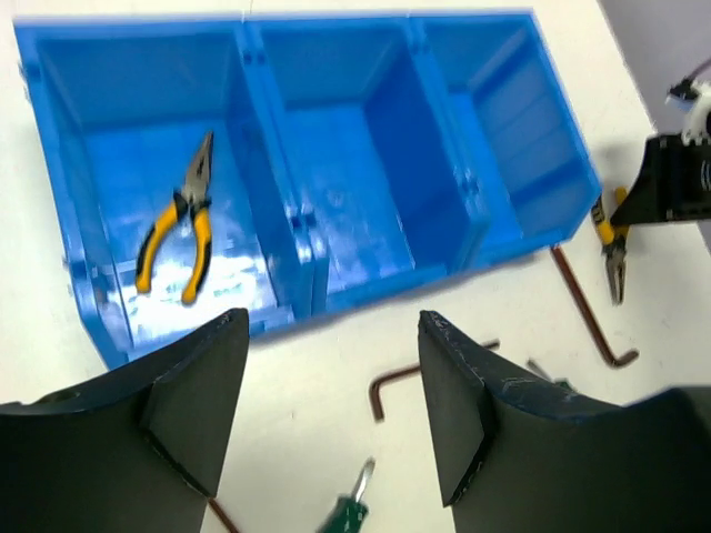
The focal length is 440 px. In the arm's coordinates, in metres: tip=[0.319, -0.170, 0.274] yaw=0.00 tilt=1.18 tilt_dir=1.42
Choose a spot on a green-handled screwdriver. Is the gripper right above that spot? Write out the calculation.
Green-handled screwdriver: pixel (349, 513)
Going straight down, the gripper lands at: (238, 363)
Offset right in the image ≈ 0.099 m
Offset up in the image ≈ -0.124 m
Image right, in the arm's axes = (cos(yaw), sin(yaw)) = (cos(0.00), sin(0.00)) = (1.000, 0.000)
Image up, in the arm's axes = (-sin(yaw), cos(yaw)) = (0.000, 1.000)
Move = offset right × image right + offset up × image up = 0.099 × (1.000, 0.000) + (-0.124) × (0.000, 1.000) = (0.099, -0.124) m
New position = tip + move = (0.319, -0.170) + (0.099, -0.124) = (0.418, -0.294) m
Distance to move = √(0.099² + (-0.124)²) = 0.159 m
Lined up (within 0.02 m)? 0.159 ≥ 0.02, so no
